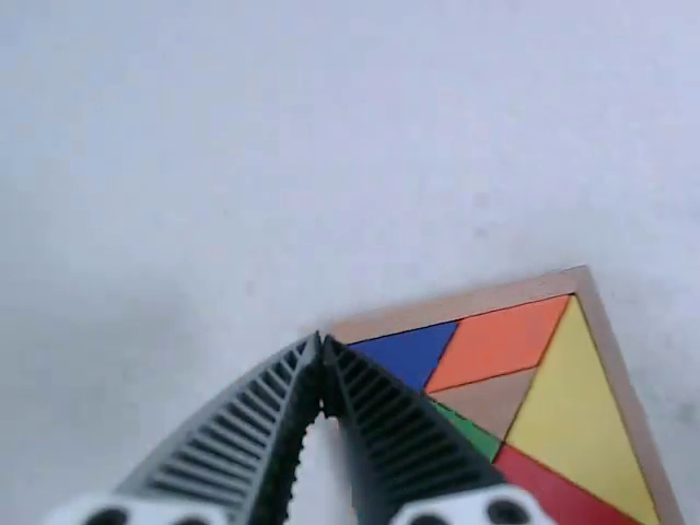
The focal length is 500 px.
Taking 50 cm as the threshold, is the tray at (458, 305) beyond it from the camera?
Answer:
no
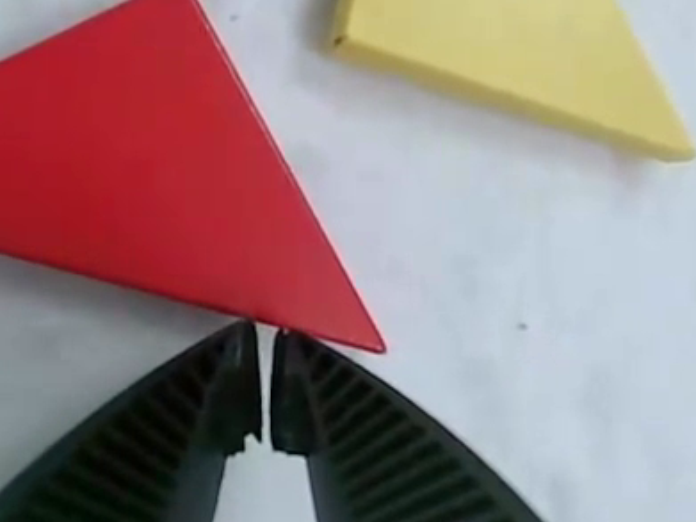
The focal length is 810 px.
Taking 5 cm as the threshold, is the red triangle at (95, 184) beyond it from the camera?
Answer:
yes
